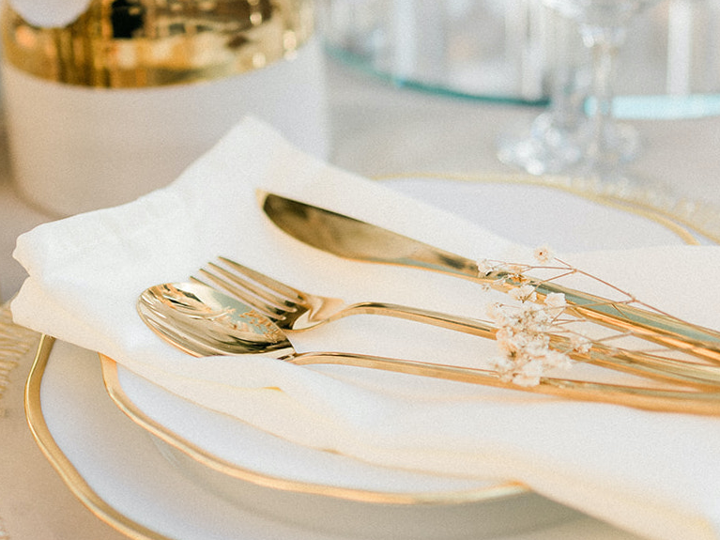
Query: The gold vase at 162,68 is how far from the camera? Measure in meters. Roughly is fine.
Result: About 0.68 meters.
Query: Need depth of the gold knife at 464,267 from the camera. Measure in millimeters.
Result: It's roughly 575 millimeters from the lens.
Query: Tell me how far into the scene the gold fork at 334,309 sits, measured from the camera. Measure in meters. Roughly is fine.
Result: It's roughly 0.56 meters from the lens.
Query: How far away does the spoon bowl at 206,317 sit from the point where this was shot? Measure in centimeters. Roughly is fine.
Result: The spoon bowl at 206,317 sits about 55 centimeters away.
